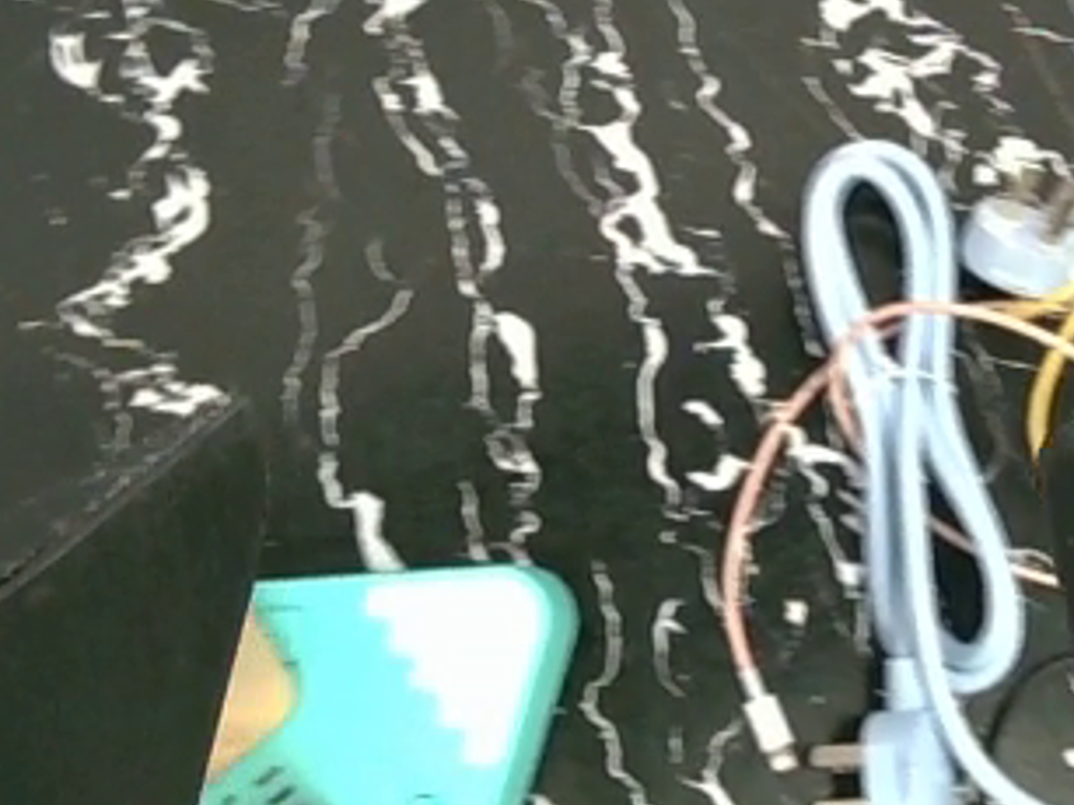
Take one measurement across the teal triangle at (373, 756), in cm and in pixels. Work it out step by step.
True span ≈ 6.7 cm
Opposite edges: (281, 730), (527, 801)
Span in the image = √((527 - 281)² + (801 - 730)²) = 256 px
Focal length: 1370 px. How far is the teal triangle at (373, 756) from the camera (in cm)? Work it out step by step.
Distance = focal length · true span / span in the image = 1370 · 6.7 / 256 = 35.9 cm
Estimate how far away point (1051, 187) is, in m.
0.467
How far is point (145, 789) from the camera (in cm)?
11.3
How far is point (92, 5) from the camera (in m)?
0.494
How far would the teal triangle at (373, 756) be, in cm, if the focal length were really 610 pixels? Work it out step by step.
Distance = focal length · true span / span in the image = 610 · 6.7 / 256 = 16.0 cm
